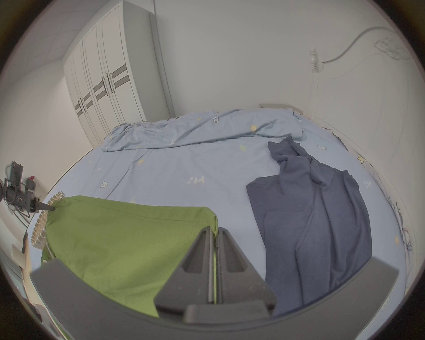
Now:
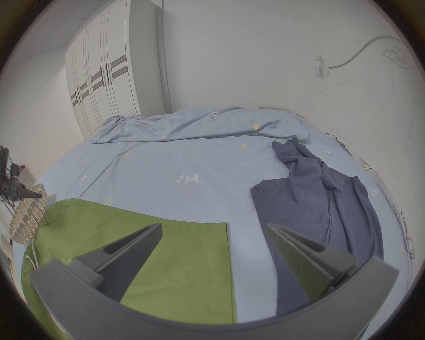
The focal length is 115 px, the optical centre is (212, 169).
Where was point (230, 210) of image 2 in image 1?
[230, 202]
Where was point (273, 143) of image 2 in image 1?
[269, 143]
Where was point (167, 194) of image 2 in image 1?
[180, 193]
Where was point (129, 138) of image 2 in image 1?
[140, 145]
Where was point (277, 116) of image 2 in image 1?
[273, 117]
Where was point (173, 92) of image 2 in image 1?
[174, 96]
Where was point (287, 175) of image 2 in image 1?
[278, 172]
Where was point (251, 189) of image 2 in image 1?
[246, 186]
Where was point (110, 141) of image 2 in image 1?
[122, 149]
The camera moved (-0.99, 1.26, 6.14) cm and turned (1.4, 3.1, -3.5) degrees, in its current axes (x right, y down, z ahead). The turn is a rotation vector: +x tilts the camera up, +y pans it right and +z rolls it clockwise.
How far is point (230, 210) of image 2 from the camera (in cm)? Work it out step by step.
Match in image 1: (230, 202)
Lens distortion: small
Without the rotation = (230, 202) rotated by (-1.4, -3.1, 3.5) degrees = (222, 206)
Shift in x = 222 − 230 = -8 px, too small to triangulate
Estimated depth ≈ 19.2 cm
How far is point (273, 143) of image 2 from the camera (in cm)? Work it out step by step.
Match in image 1: (269, 143)
Lens distortion: too large to triangulate
Estimated depth ≈ 37.3 cm
